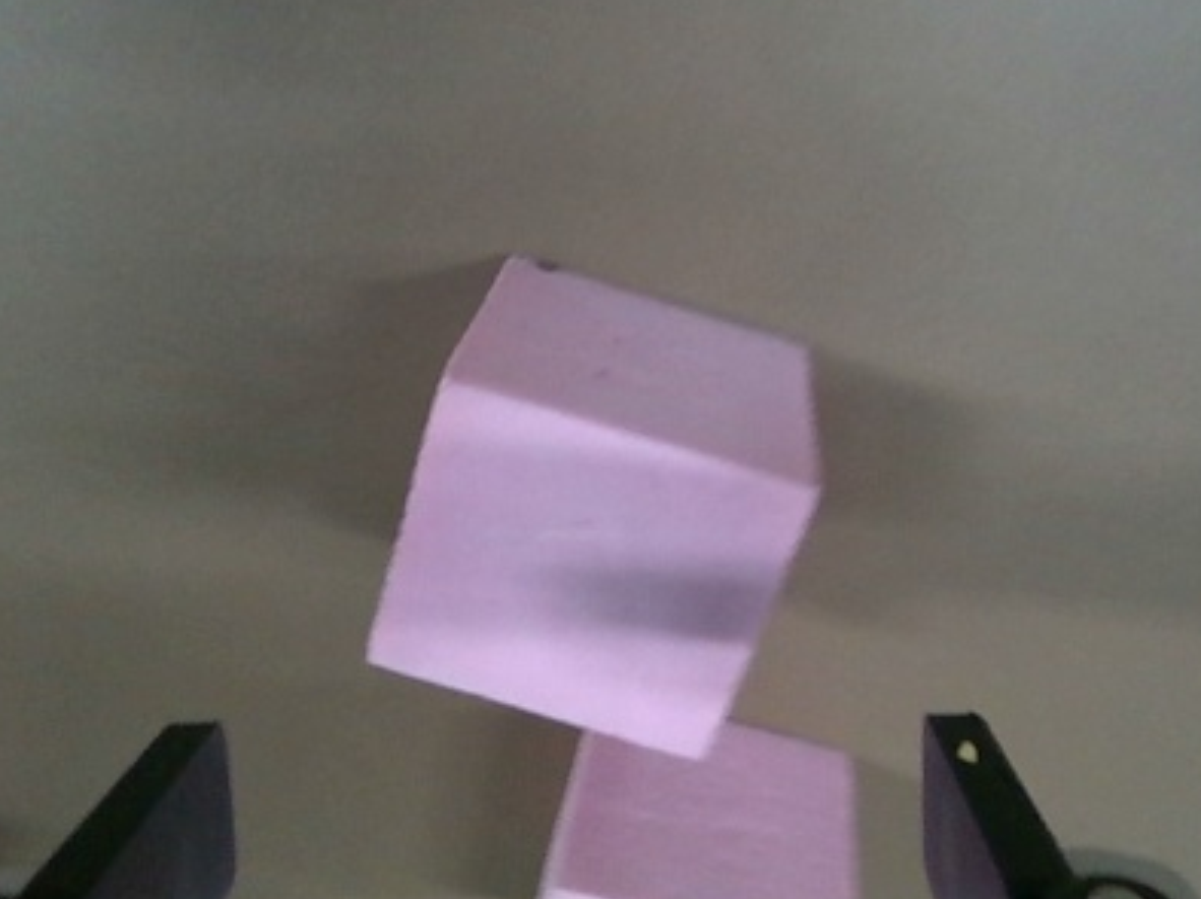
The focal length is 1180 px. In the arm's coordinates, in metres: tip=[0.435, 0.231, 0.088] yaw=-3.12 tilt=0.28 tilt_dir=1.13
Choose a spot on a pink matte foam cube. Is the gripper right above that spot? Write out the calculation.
Pink matte foam cube: pixel (699, 894)
Where the gripper would land: (616, 585)
Offset right in the picture ≈ 0.013 m
Offset up in the picture ≈ -0.078 m
Picture right, in the arm's axes = (cos(yaw), sin(yaw)) = (cos(-3.12), sin(-3.12)) = (-1.000, -0.022)
Picture up, in the arm's axes = (-sin(yaw), cos(yaw)) = (0.022, -1.000)
Move = offset right × picture right + offset up × picture up = 0.013 × (-1.000, -0.022) + (-0.078) × (0.022, -1.000) = (-0.015, 0.078) m
Target = tip + move = (0.435, 0.231) + (-0.015, 0.078) = (0.420, 0.309) m
Distance to move = √((-0.015)² + 0.078²) = 0.079 m
Lined up (within 0.02 m)? 0.079 ≥ 0.02, so no
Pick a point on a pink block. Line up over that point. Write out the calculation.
Pink block: pixel (611, 504)
Where the gripper would land: (616, 585)
Offset right in the picture ≈ -0.001 m
Offset up in the picture ≈ 0.016 m
Picture right, in the arm's axes = (cos(yaw), sin(yaw)) = (cos(-3.12), sin(-3.12)) = (-1.000, -0.022)
Picture up, in the arm's axes = (-sin(yaw), cos(yaw)) = (0.022, -1.000)
Move = offset right × picture right + offset up × picture up = -0.001 × (-1.000, -0.022) + 0.016 × (0.022, -1.000) = (0.001, -0.016) m
Target = tip + move = (0.435, 0.231) + (0.001, -0.016) = (0.436, 0.215) m
Distance to move = √(0.001² + (-0.016)²) = 0.016 m
Lined up before moving (within 0.02 m)? 0.016 < 0.02, so yes
